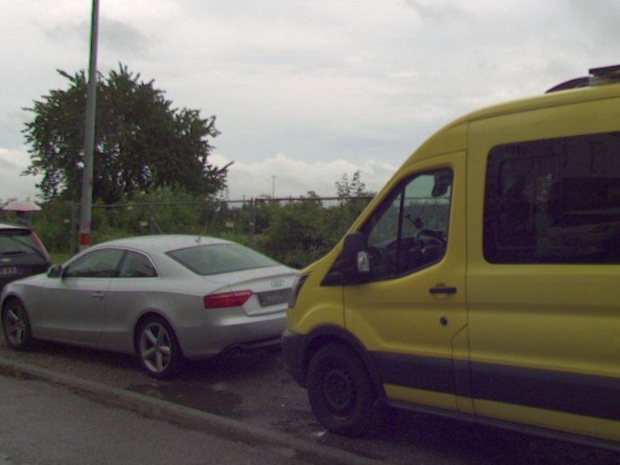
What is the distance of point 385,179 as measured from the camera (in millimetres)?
5611

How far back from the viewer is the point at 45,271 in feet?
33.9

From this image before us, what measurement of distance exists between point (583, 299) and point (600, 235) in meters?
0.38

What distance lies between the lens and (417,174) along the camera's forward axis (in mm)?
5380

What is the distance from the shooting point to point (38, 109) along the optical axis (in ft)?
167

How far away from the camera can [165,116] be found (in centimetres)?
5649

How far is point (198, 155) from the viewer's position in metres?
50.4

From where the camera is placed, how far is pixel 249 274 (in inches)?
320

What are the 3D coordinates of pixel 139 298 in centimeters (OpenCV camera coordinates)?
(-173, 65, 828)

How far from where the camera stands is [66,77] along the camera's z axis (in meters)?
52.6

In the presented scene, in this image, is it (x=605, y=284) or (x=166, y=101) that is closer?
(x=605, y=284)

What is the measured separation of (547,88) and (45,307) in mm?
6727

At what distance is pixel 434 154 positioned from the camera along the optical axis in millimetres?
5228

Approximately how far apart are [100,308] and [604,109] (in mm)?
6036

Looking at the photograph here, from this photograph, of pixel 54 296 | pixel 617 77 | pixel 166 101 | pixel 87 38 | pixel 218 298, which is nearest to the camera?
pixel 617 77

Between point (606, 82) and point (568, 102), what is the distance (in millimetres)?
240

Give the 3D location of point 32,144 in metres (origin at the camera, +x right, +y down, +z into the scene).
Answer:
(-17.96, -5.70, 52.86)

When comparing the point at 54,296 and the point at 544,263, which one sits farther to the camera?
the point at 54,296

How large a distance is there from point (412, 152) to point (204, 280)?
10.8ft

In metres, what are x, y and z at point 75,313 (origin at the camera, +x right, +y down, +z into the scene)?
(-2.59, 0.87, 9.04)

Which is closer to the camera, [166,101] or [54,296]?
[54,296]

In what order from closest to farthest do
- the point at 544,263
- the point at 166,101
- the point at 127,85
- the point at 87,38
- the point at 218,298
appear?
the point at 544,263 → the point at 218,298 → the point at 87,38 → the point at 127,85 → the point at 166,101

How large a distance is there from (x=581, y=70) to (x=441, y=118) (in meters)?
1.00
